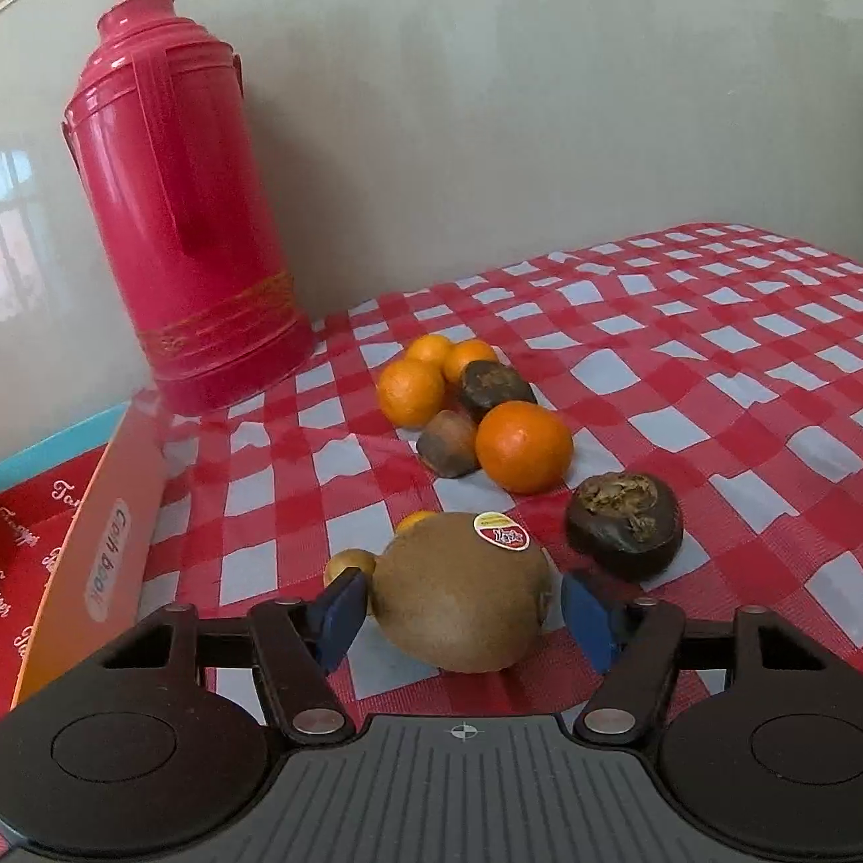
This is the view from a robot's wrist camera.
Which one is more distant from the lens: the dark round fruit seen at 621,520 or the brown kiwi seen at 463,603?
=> The dark round fruit, by depth.
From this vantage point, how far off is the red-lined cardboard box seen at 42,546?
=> Maybe 24.1 cm.
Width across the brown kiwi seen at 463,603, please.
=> Best guess: 5.3 cm.
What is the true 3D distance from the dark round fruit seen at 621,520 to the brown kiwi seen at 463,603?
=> Around 6.4 cm.
